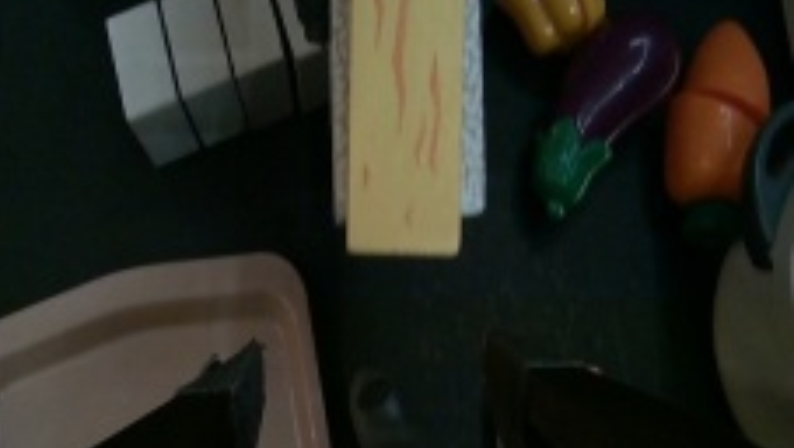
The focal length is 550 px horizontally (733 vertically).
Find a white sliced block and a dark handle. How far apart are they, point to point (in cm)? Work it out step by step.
White sliced block: at (201, 64), depth ≈ 22.0 cm
Dark handle: at (771, 166), depth ≈ 20.8 cm
Difference across the image ≈ 22.4 cm
Depth difference = 22.0 − 20.8 = 1.2 cm
Total distance = √(difference across the image² + depth difference²) = √(22.4² + 1.2²) = 22.4 cm
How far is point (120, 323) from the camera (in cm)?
23.3
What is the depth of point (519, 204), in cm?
25.2
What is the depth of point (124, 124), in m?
0.255
